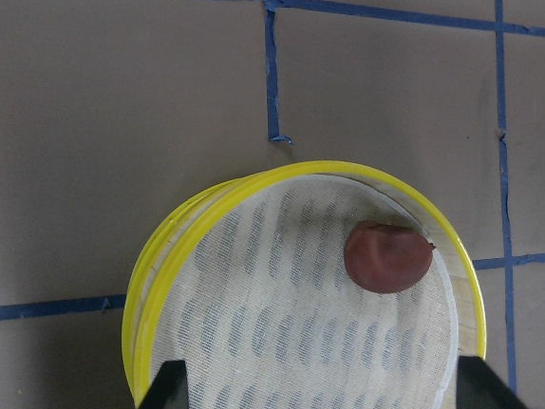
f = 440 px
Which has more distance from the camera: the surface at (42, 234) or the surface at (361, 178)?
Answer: The surface at (42, 234).
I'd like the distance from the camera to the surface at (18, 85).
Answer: 12.6 inches.
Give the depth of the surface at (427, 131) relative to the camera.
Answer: 16.4 inches.
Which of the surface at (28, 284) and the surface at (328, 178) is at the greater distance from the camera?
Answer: The surface at (28, 284).
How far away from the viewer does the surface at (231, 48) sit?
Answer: 14.2 inches.
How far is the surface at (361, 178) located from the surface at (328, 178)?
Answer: 0.8 inches.
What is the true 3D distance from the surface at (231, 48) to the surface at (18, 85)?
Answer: 6.3 inches.
